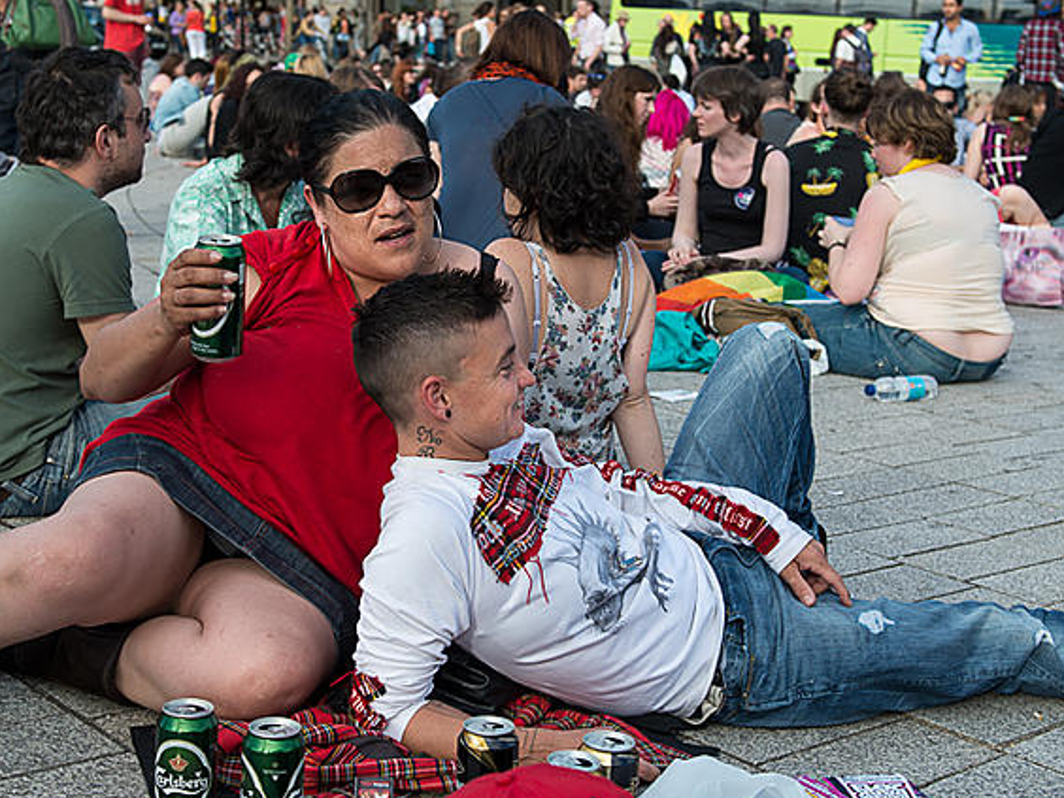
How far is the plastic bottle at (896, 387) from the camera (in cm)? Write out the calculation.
Edges: (863, 389), (939, 387)
Actual span ≈ 35.6 cm
Span in the image = √((939 - 863)² + (389 - 387)²) = 76 px
Focal length ≈ 1600 px
Depth = focal length × actual span / span in the image = 1600 × 35.6 / 76 = 749.5 cm
